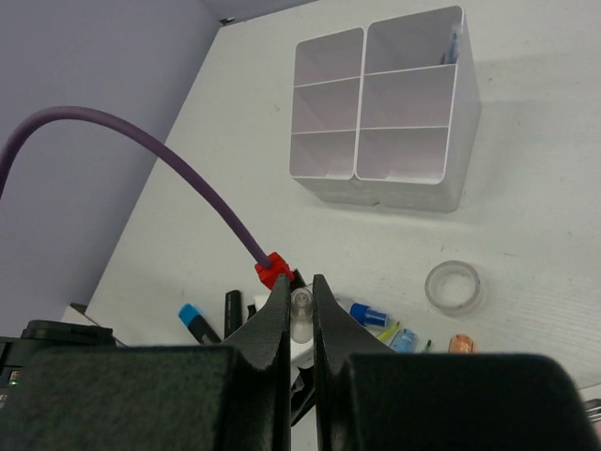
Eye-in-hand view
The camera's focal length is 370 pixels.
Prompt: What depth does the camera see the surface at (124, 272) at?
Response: Roughly 70.3 centimetres.

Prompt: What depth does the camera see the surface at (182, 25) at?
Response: Roughly 84.1 centimetres.

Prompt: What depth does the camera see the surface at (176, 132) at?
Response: Roughly 79.5 centimetres.

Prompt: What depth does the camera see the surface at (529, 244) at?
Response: Roughly 34.4 centimetres.

